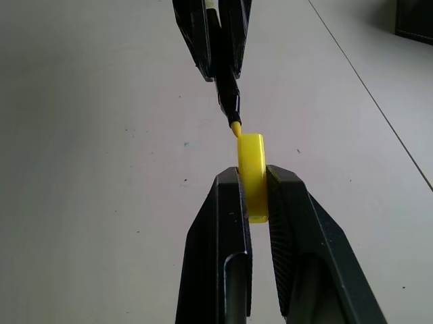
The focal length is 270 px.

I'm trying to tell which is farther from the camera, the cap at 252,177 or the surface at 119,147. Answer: The surface at 119,147.
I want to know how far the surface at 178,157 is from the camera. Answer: 23.1 cm.
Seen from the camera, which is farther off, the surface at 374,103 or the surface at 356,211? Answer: The surface at 374,103.
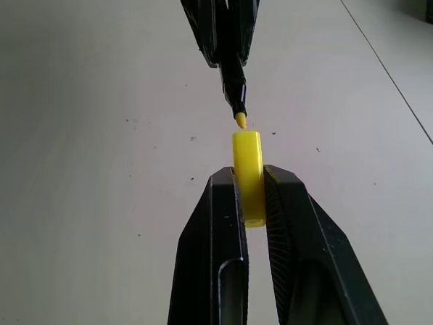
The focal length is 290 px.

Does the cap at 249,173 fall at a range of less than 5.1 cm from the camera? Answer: No.
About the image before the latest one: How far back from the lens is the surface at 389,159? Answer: 24.5 cm.
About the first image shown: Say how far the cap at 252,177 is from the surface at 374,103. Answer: 25.5 cm.
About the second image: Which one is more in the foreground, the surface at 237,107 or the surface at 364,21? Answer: The surface at 237,107.
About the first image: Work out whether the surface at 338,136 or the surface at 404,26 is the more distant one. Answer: The surface at 404,26.
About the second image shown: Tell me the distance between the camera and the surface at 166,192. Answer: 20.6 cm.
